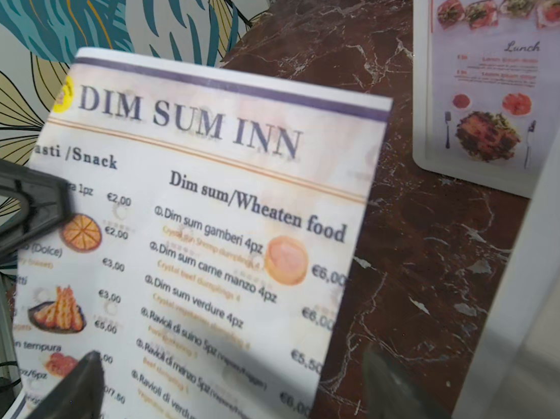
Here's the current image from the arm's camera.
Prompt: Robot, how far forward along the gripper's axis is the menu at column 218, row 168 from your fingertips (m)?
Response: 0.043

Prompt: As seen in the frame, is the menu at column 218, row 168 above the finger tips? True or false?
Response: True.

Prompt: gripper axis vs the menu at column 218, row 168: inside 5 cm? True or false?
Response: True.

